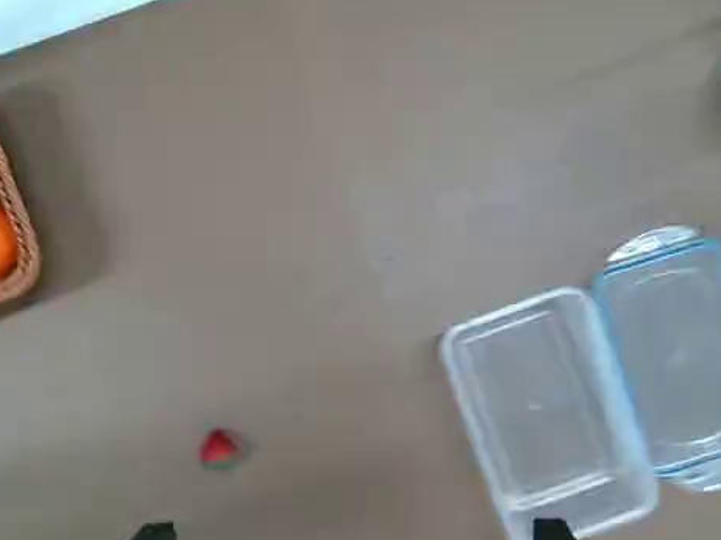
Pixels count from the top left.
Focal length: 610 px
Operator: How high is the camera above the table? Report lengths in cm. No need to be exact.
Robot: 56
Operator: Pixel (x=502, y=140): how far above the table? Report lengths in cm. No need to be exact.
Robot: 0
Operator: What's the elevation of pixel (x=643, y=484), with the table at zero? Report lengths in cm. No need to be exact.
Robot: 4
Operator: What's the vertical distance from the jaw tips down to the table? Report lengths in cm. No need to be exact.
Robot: 41
